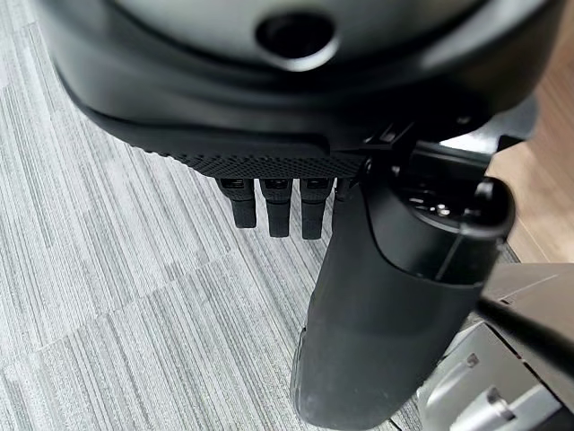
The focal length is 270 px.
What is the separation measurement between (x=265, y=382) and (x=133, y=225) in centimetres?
45.2

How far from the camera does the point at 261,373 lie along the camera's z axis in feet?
1.783

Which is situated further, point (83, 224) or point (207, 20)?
point (83, 224)

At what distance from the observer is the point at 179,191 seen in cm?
63.7

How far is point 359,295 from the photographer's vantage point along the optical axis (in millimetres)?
66

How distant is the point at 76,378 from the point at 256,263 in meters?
0.444

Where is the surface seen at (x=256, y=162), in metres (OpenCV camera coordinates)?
(-0.013, -0.018, 0.077)

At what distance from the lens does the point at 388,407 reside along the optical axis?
0.082 metres

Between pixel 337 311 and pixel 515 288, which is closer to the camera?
pixel 337 311

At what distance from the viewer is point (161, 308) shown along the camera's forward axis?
1.906 feet

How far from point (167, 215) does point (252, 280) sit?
251 millimetres

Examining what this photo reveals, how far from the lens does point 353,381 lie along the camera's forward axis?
0.078m

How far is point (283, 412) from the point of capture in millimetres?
528

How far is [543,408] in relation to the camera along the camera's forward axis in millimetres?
83

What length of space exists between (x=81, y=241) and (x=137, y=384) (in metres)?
0.344

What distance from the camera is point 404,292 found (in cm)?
5.9

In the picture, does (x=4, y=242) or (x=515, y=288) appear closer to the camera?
(x=515, y=288)

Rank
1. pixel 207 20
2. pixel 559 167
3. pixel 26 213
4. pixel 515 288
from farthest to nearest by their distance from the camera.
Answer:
1. pixel 26 213
2. pixel 559 167
3. pixel 515 288
4. pixel 207 20

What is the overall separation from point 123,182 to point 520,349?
76.5 cm

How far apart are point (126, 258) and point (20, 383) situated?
346mm

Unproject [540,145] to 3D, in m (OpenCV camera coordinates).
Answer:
(0.466, -0.152, 0.530)

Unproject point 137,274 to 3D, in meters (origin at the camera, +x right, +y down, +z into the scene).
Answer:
(-0.361, 0.111, 0.600)

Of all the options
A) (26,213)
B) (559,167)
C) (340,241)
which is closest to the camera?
(340,241)
